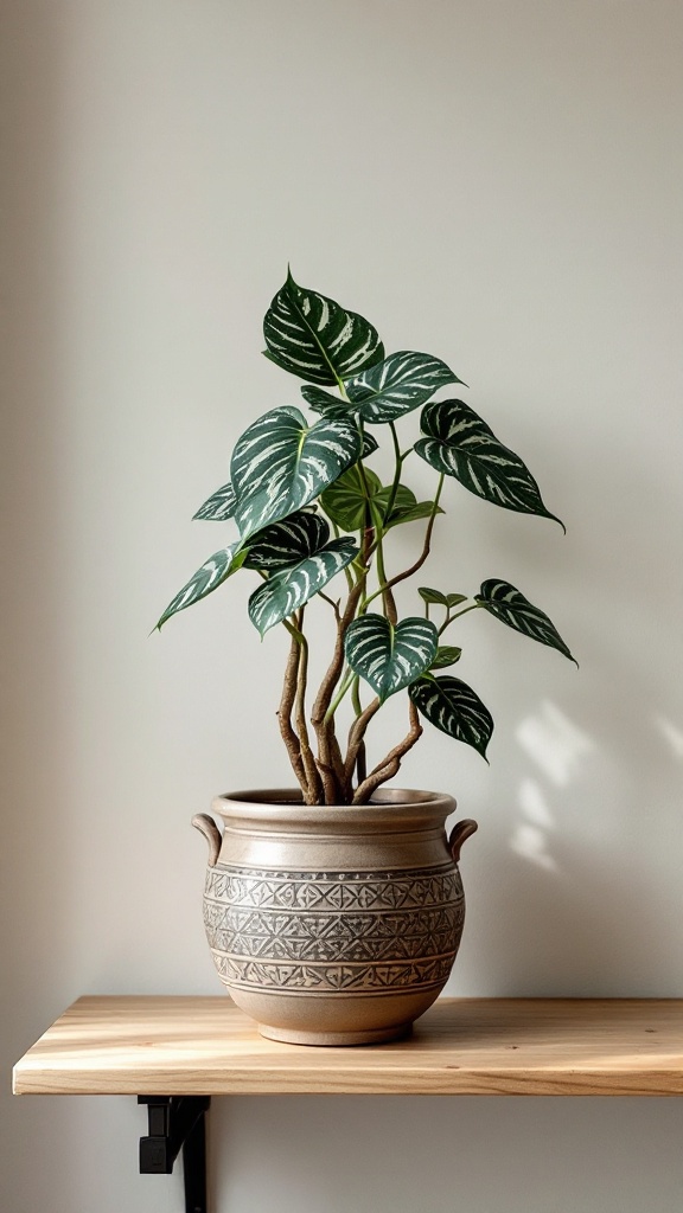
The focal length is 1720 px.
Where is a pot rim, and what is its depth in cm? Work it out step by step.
Location: (338, 814)
Opposite edges: (211, 807), (454, 809)
Apparent size = sqrt((454 - 211)**2 + (809 - 807)**2) = 243 px
Physical size ~ 20.8 cm
Distance = focal length * physical size / apparent size = 1720 * 20.8 / 243 = 147.2 cm
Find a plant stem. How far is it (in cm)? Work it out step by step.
Location: (301, 718)
Opposite edges: (301, 607), (311, 803)
Apparent size = sqrt((311 - 301)**2 + (803 - 607)**2) = 196 px
Physical size ~ 17.3 cm
Distance = focal length * physical size / apparent size = 1720 * 17.3 / 196 = 151.8 cm
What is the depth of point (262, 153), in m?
1.714
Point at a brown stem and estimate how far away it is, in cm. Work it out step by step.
Location: (321, 706)
Opposite edges: (326, 803), (364, 572)
Apparent size = sqrt((364 - 326)**2 + (803 - 572)**2) = 234 px
Physical size ~ 20.4 cm
Distance = focal length * physical size / apparent size = 1720 * 20.4 / 234 = 149.9 cm
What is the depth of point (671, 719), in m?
1.695
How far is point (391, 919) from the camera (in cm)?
144.5
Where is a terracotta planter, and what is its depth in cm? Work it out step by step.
Location: (334, 910)
Opposite edges: (205, 900), (460, 922)
Apparent size = sqrt((460 - 205)**2 + (922 - 900)**2) = 256 px
Physical size ~ 21.6 cm
Distance = focal length * physical size / apparent size = 1720 * 21.6 / 256 = 145.1 cm
